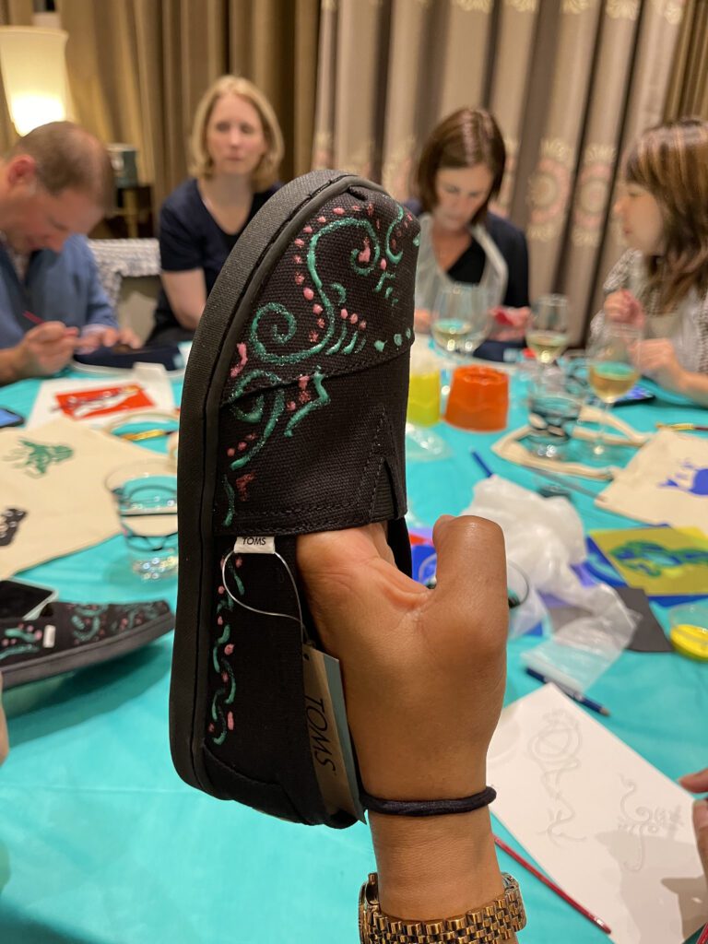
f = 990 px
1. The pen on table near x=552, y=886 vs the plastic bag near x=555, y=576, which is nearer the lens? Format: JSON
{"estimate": "pen on table"}
